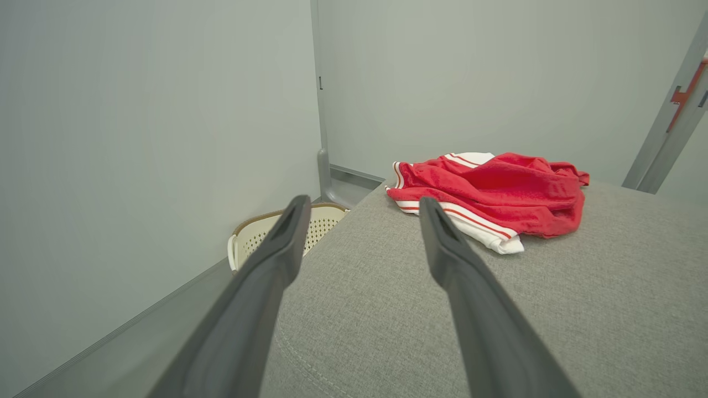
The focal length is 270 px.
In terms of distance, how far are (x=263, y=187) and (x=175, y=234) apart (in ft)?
0.74

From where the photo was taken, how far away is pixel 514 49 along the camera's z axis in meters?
0.67

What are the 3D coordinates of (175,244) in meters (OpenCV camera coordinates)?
(-0.374, 0.113, 0.554)

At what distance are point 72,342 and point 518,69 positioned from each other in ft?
3.65

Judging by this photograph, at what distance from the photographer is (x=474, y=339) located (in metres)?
0.06

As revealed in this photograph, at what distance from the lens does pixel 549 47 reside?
0.63 meters

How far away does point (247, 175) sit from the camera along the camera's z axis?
0.65m

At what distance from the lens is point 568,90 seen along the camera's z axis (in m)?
0.64

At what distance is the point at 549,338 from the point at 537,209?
0.14m

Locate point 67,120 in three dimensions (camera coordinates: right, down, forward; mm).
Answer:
(-414, -101, 368)

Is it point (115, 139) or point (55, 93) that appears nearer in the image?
point (55, 93)

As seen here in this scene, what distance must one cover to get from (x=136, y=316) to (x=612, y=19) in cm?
118.1

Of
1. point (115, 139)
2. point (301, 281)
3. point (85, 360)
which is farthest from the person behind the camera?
point (85, 360)

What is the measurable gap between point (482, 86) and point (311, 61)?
470 millimetres

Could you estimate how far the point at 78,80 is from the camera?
14.37 inches

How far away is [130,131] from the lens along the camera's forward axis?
1.434 feet

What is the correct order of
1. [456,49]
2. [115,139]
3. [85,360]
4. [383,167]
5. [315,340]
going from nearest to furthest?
[315,340] < [115,139] < [85,360] < [456,49] < [383,167]

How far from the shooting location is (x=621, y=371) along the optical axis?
0.627 ft

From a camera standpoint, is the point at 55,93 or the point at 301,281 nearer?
the point at 301,281

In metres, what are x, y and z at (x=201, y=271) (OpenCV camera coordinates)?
(-0.356, 0.189, 0.618)

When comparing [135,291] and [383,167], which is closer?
[135,291]

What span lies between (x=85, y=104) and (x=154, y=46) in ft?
0.45

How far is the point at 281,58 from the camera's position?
0.64 meters
